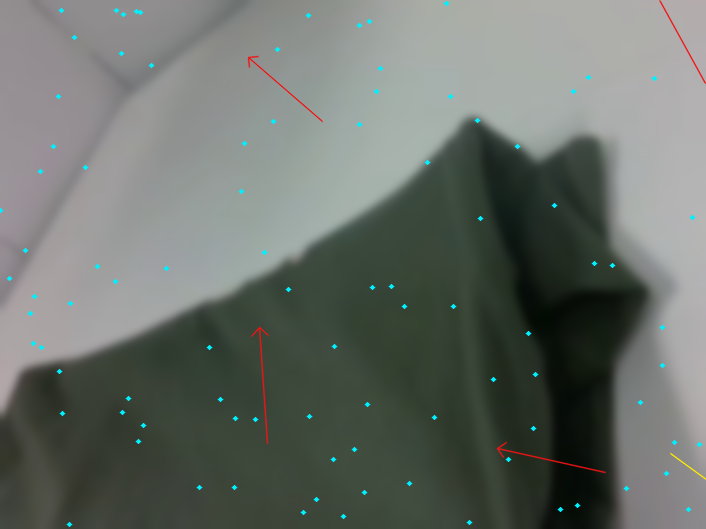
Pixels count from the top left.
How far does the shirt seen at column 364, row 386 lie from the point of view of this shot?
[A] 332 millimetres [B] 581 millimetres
A
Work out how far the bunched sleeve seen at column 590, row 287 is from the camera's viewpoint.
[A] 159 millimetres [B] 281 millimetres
B
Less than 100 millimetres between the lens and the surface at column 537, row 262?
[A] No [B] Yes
A
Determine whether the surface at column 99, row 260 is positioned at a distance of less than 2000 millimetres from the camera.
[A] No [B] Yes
B
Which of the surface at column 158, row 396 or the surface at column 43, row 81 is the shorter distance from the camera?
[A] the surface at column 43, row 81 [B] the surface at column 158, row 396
B
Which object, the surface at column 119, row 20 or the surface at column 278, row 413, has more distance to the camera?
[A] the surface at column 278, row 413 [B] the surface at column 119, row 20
B
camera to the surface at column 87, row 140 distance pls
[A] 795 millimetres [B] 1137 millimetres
B
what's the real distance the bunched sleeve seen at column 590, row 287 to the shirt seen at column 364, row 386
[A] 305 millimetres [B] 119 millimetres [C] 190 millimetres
B
